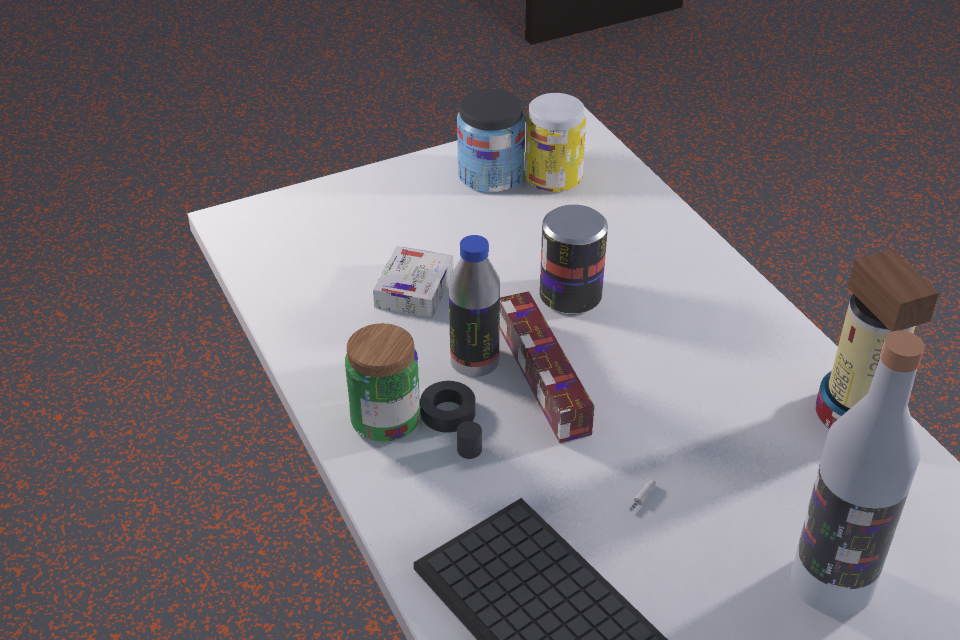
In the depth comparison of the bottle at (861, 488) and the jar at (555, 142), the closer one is the bottle.
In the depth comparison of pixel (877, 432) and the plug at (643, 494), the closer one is pixel (877, 432).
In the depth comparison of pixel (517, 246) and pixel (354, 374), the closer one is pixel (354, 374).
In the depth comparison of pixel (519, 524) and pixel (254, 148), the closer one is pixel (519, 524).
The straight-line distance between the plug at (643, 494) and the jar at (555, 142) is 20.9in.
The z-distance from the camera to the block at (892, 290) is 46.3in.
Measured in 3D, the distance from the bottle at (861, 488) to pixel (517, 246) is 24.9in.
